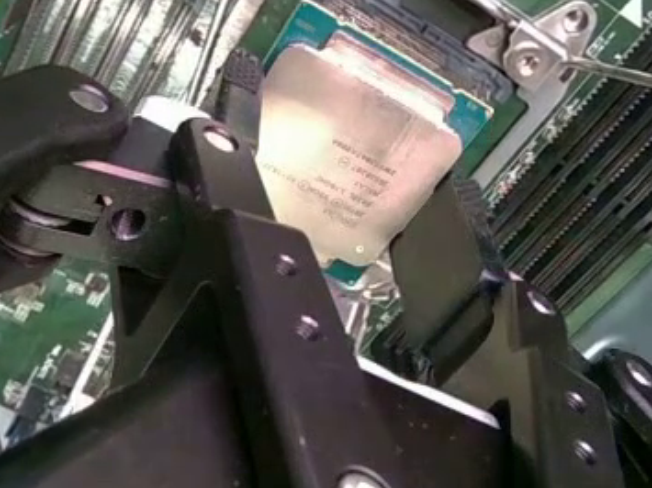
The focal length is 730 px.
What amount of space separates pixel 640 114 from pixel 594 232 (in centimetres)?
3.4

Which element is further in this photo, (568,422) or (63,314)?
(63,314)

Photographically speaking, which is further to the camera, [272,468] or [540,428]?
[540,428]

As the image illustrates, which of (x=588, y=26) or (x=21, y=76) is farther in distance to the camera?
(x=588, y=26)

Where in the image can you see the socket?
(436, 10)

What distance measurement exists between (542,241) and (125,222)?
0.401 feet

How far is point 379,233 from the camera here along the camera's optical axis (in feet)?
0.52

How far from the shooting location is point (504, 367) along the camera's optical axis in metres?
0.11

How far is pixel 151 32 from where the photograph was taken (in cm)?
16.0

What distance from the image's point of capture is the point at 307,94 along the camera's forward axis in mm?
140

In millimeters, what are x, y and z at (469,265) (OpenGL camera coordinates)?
(26, -4, -133)

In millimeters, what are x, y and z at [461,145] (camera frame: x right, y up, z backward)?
(27, 20, -149)

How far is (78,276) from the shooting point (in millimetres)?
202

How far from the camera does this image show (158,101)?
12.1cm

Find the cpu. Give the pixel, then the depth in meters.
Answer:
(362, 155), 0.147 meters

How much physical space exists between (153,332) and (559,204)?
12.2cm

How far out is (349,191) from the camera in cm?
15.1

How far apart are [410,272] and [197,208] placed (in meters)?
0.07

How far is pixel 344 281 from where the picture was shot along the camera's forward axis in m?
0.17
